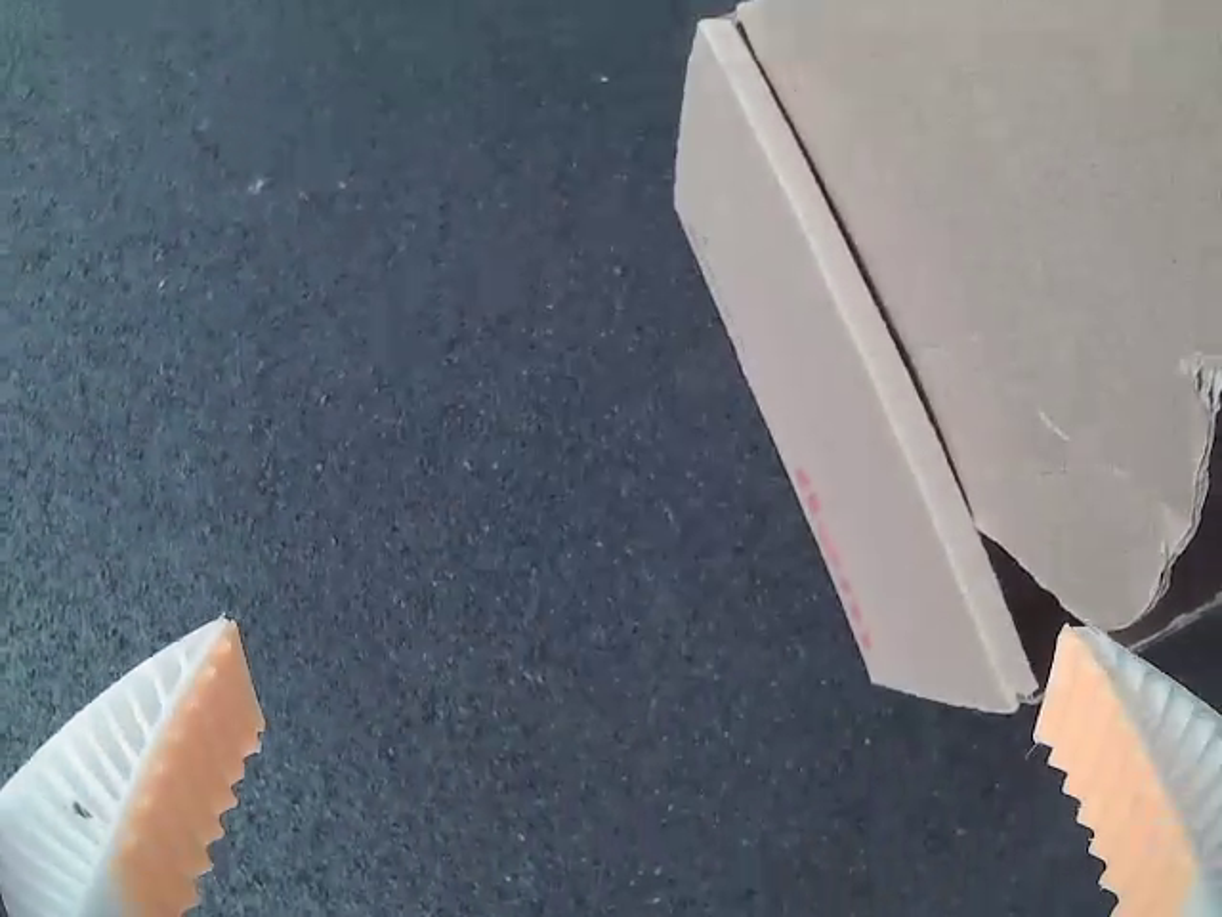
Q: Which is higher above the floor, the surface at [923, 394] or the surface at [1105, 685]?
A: The surface at [1105, 685].
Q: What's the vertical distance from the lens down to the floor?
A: 24.2 cm.
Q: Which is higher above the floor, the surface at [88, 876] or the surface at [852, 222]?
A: The surface at [88, 876].
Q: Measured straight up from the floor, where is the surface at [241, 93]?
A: 0.0 cm.
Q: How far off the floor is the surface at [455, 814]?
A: 0.0 cm.
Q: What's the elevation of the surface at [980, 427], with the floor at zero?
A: 9.6 cm.
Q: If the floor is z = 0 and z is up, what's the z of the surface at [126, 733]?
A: 13.6 cm.
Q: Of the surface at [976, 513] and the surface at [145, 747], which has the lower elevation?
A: The surface at [976, 513].
